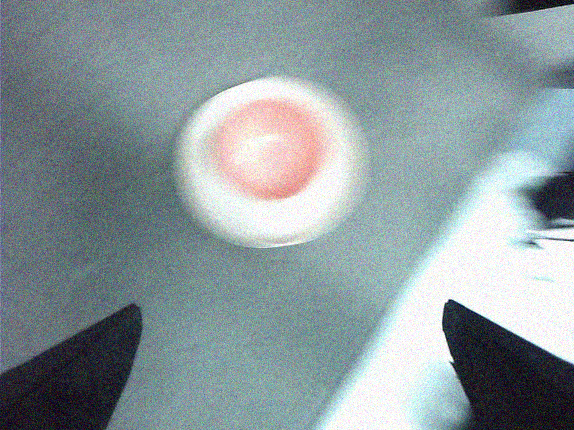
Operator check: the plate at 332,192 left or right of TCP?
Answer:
right
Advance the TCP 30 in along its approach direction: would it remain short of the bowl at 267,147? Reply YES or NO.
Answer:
NO
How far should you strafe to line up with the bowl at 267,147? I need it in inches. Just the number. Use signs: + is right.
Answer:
-1.3
